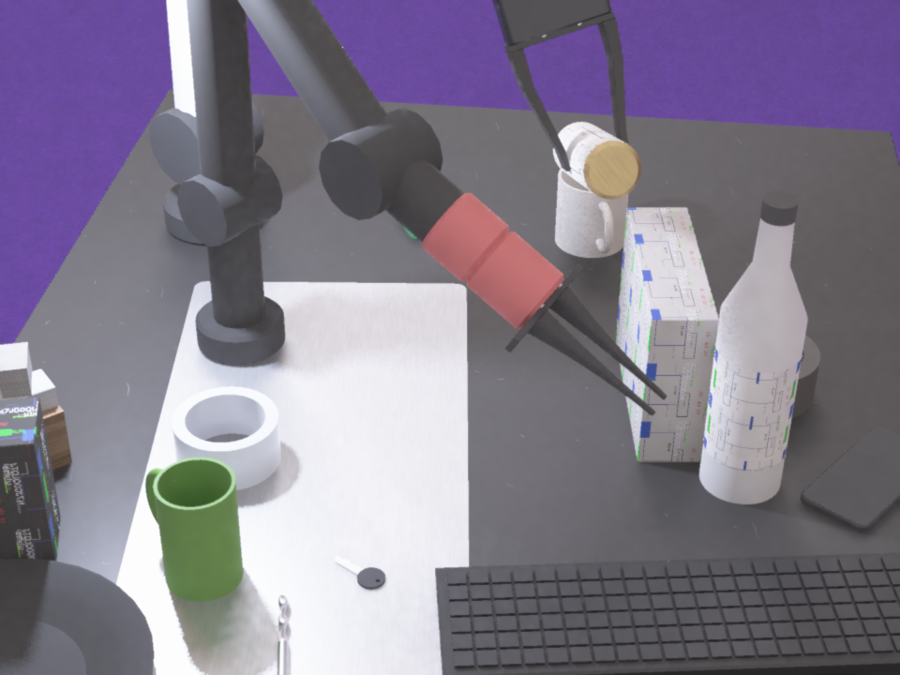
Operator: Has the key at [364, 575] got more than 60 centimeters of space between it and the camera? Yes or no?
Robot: yes
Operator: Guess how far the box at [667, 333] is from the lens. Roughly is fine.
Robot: That's 140 centimeters.
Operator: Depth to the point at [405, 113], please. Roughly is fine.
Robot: It's roughly 130 centimeters from the lens.
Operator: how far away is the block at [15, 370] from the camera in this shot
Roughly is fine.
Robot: Maybe 141 centimeters.
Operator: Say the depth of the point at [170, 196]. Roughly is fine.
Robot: It's roughly 184 centimeters from the lens.
